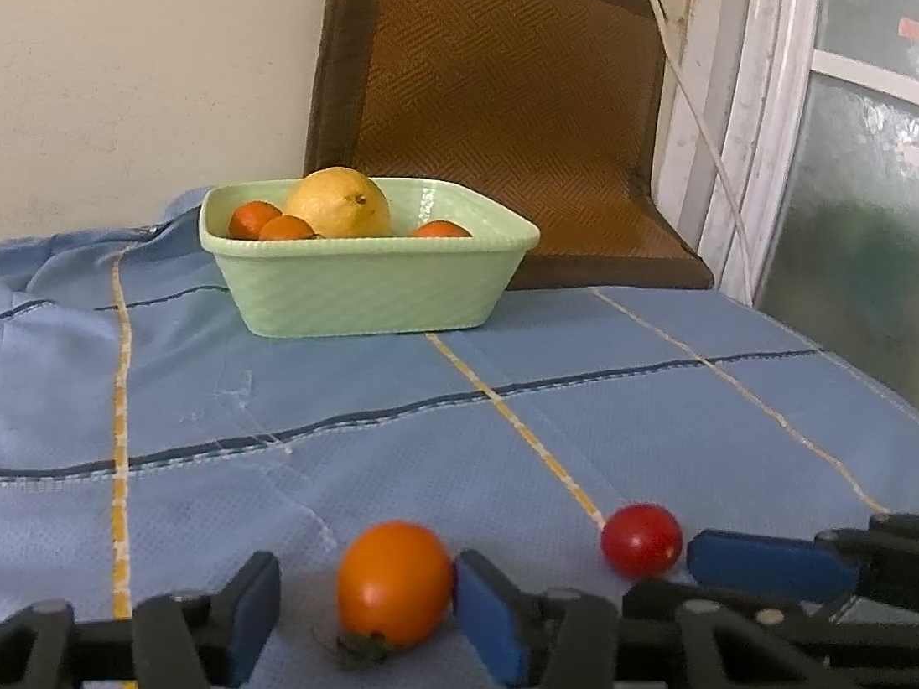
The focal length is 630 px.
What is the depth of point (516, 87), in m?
0.464
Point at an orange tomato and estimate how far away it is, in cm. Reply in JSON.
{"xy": [394, 580], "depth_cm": 14.0}
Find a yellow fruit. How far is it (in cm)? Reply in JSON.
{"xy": [339, 202], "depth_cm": 33.4}
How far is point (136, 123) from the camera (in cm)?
38.8
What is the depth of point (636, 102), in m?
0.526
